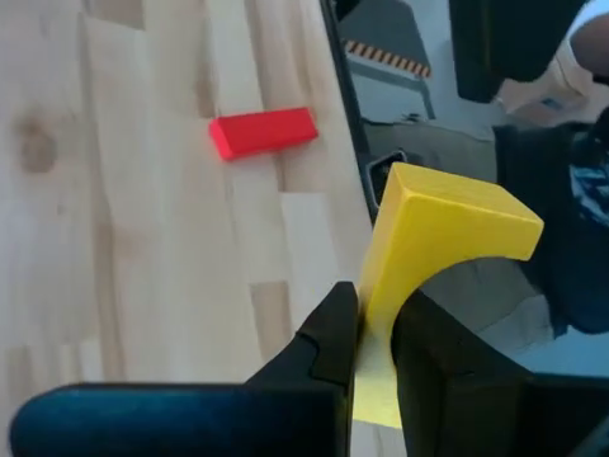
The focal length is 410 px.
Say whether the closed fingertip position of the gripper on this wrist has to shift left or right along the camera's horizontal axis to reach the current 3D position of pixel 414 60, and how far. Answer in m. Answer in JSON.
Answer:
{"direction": "right", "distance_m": 0.604}

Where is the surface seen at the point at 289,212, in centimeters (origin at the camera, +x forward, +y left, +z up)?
(33.1, 1.1, 1.3)

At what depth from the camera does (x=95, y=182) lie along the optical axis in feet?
0.839

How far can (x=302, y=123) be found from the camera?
34.7cm

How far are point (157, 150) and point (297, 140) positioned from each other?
0.364 feet

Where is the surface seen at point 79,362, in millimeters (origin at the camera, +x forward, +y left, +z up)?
(222, 117, -70)

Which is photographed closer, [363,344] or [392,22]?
[363,344]

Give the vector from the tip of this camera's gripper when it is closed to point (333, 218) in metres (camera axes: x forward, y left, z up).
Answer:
(0.247, -0.007, 0.028)

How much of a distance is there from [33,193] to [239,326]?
14.1cm

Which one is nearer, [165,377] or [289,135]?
[165,377]

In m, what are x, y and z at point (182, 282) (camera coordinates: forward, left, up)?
(0.266, 0.077, -0.034)

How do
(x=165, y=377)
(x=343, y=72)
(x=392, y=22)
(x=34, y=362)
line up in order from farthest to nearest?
(x=392, y=22) → (x=343, y=72) → (x=165, y=377) → (x=34, y=362)

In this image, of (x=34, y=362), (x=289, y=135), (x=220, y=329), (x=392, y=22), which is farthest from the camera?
(x=392, y=22)

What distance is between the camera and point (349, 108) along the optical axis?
16.18 inches

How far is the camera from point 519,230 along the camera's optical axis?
8.2cm

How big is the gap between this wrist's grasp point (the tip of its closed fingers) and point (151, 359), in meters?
0.179

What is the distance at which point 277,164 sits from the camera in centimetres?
33.8

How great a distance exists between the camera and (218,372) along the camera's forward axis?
26.1 centimetres

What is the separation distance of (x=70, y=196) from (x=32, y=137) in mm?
38

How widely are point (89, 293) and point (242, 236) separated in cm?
10.4

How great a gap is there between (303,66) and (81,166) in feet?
0.737

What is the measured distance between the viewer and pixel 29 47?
0.847 feet

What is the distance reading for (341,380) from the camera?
0.061 m

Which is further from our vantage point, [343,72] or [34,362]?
[343,72]

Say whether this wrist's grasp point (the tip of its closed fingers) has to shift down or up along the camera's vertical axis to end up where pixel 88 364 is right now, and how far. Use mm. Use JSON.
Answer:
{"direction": "down", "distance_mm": 52}

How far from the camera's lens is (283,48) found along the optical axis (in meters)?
0.384

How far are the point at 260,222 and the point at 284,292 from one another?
2.17 inches
